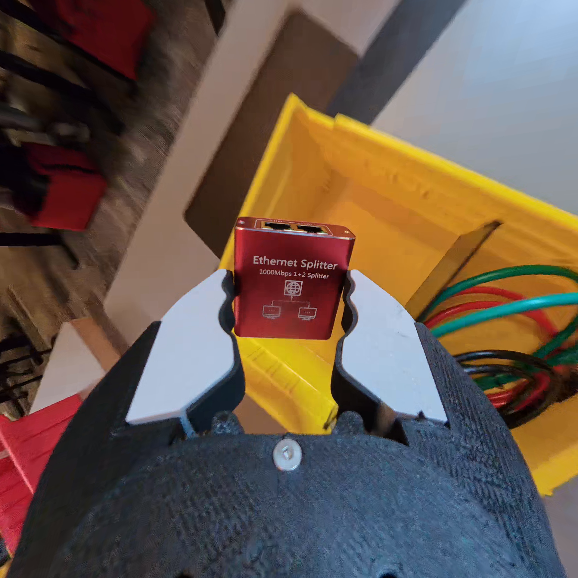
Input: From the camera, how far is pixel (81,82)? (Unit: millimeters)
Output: 1397 millimeters
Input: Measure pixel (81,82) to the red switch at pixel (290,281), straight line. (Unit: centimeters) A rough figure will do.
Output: 211 centimeters
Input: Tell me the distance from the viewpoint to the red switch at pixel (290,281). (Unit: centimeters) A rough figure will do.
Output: 13 centimeters
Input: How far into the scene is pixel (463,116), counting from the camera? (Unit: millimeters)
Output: 197 millimeters
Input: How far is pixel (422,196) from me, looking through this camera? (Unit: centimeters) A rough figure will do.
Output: 17 centimeters
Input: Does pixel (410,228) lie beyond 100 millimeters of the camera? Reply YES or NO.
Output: YES
